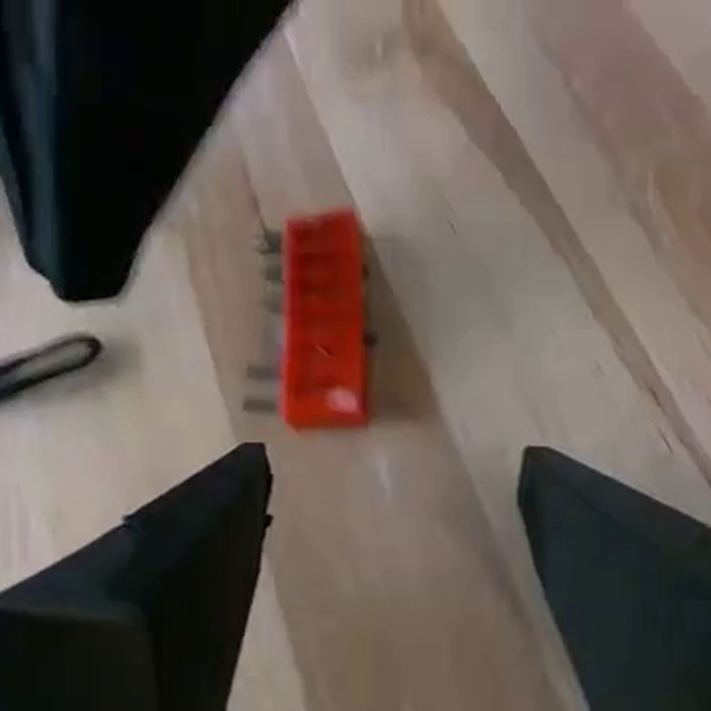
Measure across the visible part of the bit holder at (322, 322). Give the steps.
True size ≈ 4.9 cm
Edge pixels: (305, 428), (321, 213)
Size in the image = √((321 − 305)² + (428 − 213)²) = 216 px
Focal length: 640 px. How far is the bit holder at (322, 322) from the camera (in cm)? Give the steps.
Distance = focal length × true size / size in the image = 640 × 4.9 / 216 = 14.5 cm
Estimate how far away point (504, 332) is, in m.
0.136
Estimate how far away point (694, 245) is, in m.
0.136
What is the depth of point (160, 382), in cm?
14.5
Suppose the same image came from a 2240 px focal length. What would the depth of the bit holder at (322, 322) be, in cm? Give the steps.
Distance = focal length × true size / size in the image = 2240 × 4.9 / 216 = 50.8 cm
